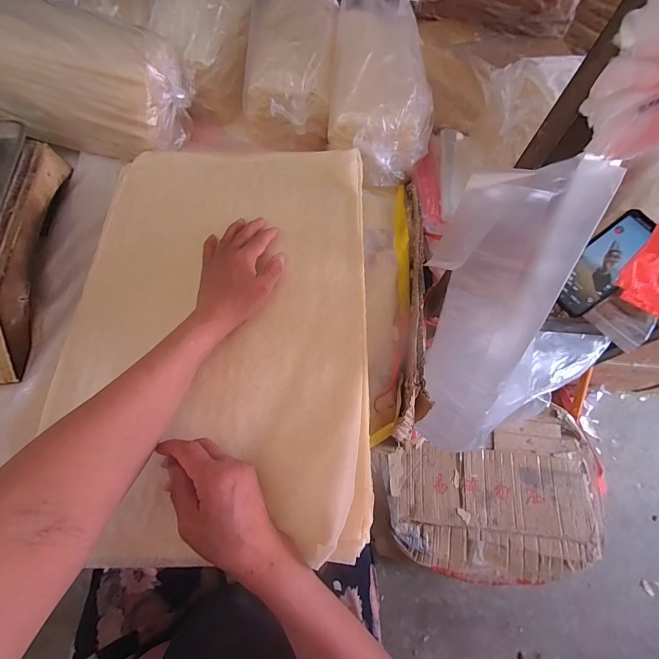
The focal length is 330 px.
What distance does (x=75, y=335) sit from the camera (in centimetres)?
37.5

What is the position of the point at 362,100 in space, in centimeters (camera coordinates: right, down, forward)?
(4.6, -32.4, 46.8)

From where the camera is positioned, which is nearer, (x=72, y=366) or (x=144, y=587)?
(x=72, y=366)

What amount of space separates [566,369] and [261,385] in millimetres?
427

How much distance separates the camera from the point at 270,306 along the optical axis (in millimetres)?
391

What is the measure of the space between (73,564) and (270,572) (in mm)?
138

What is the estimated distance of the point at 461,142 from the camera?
1.888 feet

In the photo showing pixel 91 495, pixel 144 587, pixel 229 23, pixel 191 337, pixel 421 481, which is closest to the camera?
pixel 91 495

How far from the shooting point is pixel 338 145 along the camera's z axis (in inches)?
19.43

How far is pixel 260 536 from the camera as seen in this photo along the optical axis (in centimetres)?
27.2

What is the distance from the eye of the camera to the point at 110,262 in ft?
1.335

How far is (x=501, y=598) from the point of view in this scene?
0.776 m

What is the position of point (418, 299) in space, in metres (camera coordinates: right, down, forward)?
(0.112, -0.037, 0.415)

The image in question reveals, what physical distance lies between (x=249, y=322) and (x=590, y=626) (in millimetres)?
1046

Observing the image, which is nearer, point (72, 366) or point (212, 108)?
point (72, 366)

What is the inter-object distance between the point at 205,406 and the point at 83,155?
45.4cm

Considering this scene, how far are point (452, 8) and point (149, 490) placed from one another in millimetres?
1136

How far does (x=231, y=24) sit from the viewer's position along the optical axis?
50.8 centimetres

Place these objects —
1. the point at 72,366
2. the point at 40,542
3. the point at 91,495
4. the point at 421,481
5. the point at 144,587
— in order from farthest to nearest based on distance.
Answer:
the point at 421,481 → the point at 144,587 → the point at 72,366 → the point at 91,495 → the point at 40,542

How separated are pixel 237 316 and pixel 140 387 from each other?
115 mm

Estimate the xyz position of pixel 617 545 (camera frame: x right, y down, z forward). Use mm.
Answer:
(731, 548, 842)

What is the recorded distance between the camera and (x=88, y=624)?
39.5 cm
